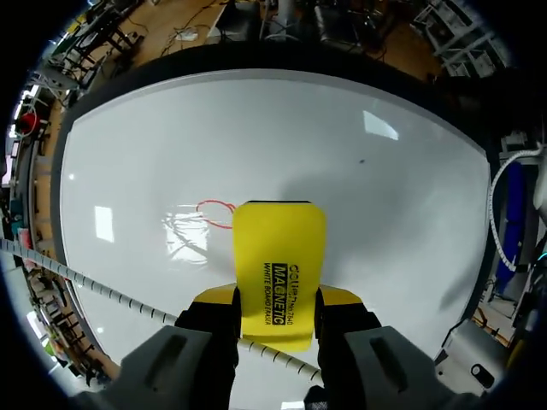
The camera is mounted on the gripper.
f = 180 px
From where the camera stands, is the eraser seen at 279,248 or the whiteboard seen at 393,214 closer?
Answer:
The eraser
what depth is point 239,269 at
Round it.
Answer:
9 centimetres
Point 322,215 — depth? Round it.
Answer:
9 centimetres
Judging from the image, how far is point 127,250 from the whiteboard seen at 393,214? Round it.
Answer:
31 centimetres
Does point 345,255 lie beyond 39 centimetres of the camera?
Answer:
Nope
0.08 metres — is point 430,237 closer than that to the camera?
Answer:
Nope
